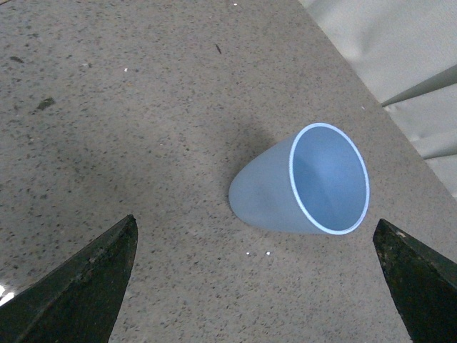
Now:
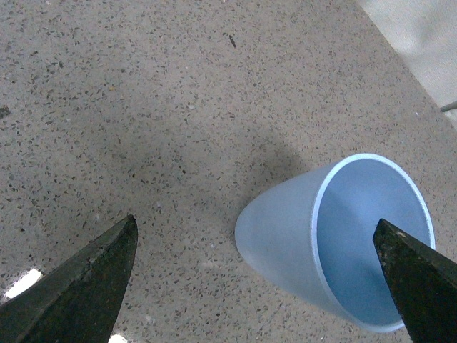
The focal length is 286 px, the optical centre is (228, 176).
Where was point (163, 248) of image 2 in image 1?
[175, 207]
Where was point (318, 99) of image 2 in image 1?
[286, 95]
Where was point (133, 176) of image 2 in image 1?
[150, 152]
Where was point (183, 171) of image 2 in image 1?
[187, 149]
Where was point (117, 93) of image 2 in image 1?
[134, 88]
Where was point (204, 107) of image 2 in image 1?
[200, 100]
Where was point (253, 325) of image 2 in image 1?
[246, 267]
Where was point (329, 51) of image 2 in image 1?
[293, 57]
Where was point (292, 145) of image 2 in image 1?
[268, 130]
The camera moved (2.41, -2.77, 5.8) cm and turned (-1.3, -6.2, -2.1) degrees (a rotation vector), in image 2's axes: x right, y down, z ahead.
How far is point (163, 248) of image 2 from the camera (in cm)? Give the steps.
Same point in image 1: (175, 207)
Lens distortion: small
Without the rotation = (175, 207) rotated by (1.3, 6.2, 2.1) degrees = (206, 199)
Shift in y = 199 - 248 = -49 px
Pixels from centre = 199 - 176 = 23 px
Depth = (focal length * move down - pixels from centre * move ahead) / shift = (286 * (-2.77) - 23 * 5.8) / (-49) = (-792.22 - 133.4) / (-49) = -925.62 / (-49) = 18.9 cm
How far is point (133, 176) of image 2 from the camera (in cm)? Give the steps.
Same point in image 1: (150, 152)
Lens distortion: small
Without the rotation = (150, 152) rotated by (1.3, 6.2, 2.1) degrees = (183, 144)
Shift in x = 183 - 133 = 50 px
Pixels from centre = 183 - 228 = -45 px
Depth = (focal length * move right - pixels from centre * move ahead) / shift = (286 * 2.41 - (-45) * 5.8) / 50 = (689.26 - (-261)) / 50 = 950.26 / 50 = 19.0 cm
